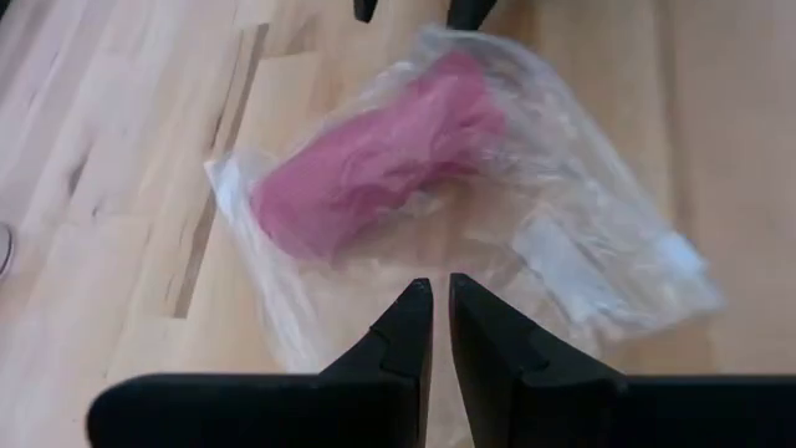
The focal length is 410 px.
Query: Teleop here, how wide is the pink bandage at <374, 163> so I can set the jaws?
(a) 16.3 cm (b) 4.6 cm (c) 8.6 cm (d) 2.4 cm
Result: b
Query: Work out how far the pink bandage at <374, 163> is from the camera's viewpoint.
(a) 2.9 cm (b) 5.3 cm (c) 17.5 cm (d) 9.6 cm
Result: c
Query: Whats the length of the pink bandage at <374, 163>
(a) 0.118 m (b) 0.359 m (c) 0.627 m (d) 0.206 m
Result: a
